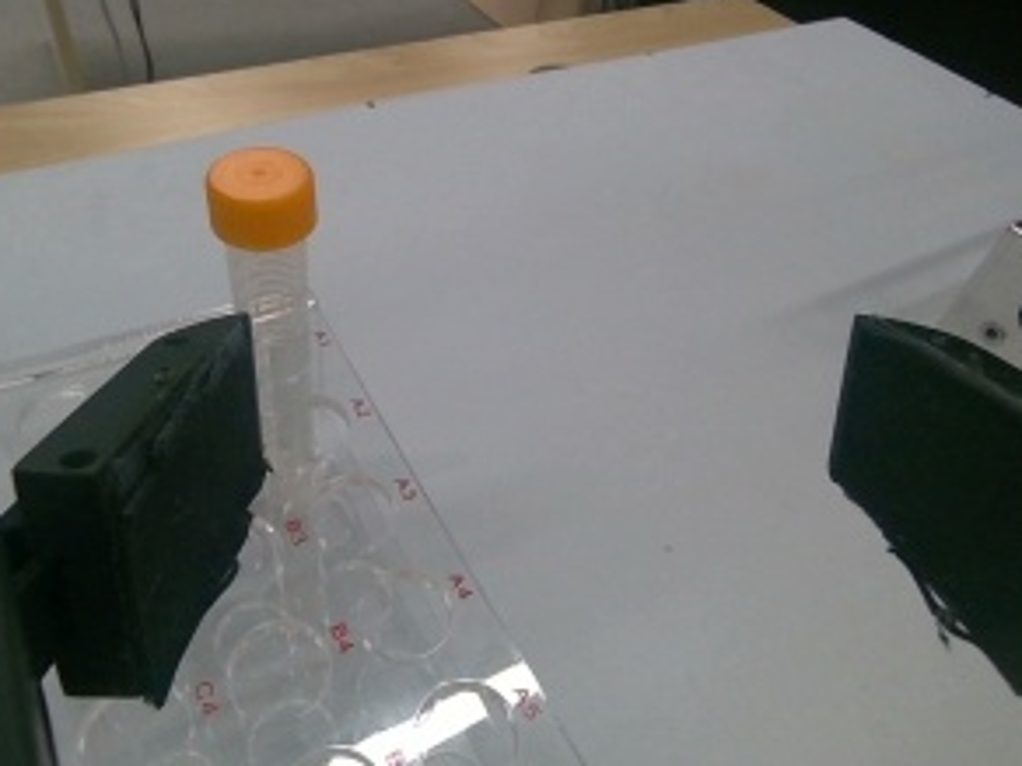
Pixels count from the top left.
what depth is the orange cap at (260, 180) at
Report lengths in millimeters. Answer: 145 mm
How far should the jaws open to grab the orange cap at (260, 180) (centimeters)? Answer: 2.0 cm
